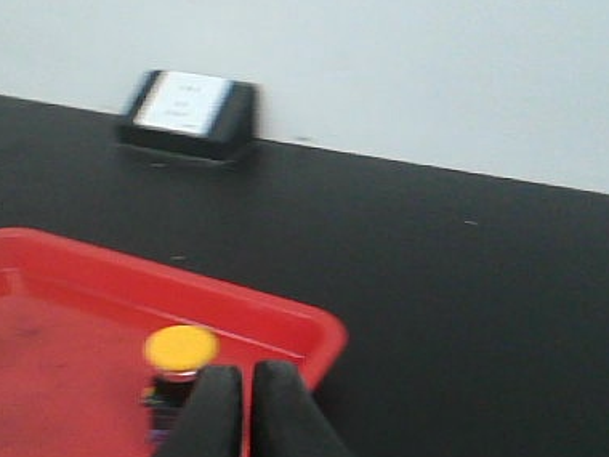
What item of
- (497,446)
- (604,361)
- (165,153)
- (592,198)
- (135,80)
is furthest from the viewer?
(135,80)

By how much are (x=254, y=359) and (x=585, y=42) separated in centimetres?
47.6

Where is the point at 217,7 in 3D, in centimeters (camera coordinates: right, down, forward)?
(-10.2, -25.9, 91.9)

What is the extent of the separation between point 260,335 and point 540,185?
0.426m

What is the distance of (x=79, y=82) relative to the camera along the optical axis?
1.033 meters

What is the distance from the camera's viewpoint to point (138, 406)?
0.508 metres

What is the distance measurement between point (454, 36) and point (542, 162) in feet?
0.537

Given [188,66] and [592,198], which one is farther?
[188,66]

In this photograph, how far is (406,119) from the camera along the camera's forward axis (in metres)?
0.896

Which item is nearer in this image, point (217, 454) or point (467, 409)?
point (217, 454)

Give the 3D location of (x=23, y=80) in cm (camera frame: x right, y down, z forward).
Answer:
(-38.6, -20.3, 106.5)

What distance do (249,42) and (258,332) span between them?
45.5 centimetres

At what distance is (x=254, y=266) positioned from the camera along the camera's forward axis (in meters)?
0.686

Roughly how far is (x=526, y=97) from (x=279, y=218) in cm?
29.0

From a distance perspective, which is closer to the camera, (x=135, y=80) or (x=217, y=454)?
(x=217, y=454)

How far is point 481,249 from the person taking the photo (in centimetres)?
73.5

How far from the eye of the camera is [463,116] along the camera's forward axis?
87.1 centimetres

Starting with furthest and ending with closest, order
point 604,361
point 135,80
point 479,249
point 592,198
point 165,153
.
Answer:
point 135,80 → point 165,153 → point 592,198 → point 479,249 → point 604,361

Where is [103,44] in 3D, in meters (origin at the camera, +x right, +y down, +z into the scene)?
(-0.256, -0.235, 0.994)

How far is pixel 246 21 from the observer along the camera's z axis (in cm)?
91.4

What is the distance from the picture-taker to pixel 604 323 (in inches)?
24.98

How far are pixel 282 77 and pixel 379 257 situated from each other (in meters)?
0.309

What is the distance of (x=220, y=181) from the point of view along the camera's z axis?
0.846 meters
